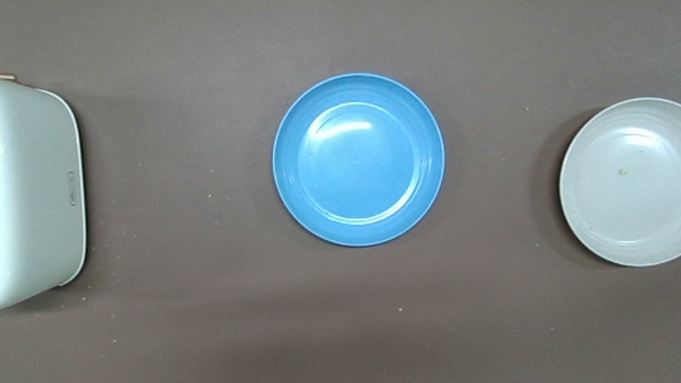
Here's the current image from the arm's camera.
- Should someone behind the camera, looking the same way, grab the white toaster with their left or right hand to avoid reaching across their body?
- Left
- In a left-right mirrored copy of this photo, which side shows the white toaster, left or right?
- Right
